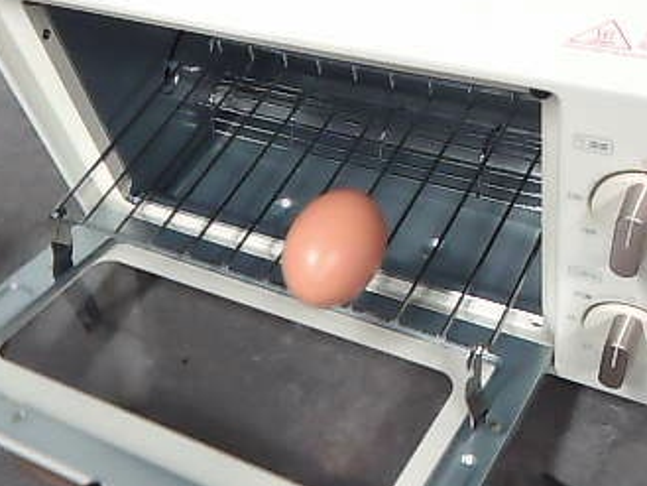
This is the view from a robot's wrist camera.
Input: the camera and the spot at (439, 8) less than 50 centimetres apart? True or false?
Output: true
Input: How far away does the spot at (105, 140) sit from the point where this was shot (centimeters)? Digits only.
Output: 51
Input: Given the spot at (309, 233) and the spot at (233, 424), return the one farther from the camera.
Output: spot at (233, 424)
Input: Measure the straight-line distance from the spot at (439, 8) to the spot at (105, 140). I need it in centimeters. Digits only.
Output: 24
Input: Report the depth value at the spot at (311, 351). I need it in centimeters. Digits only.
Output: 49
Input: Would you say the spot at (490, 134) sits under 100 centimetres away from the camera? True or false?
Output: true
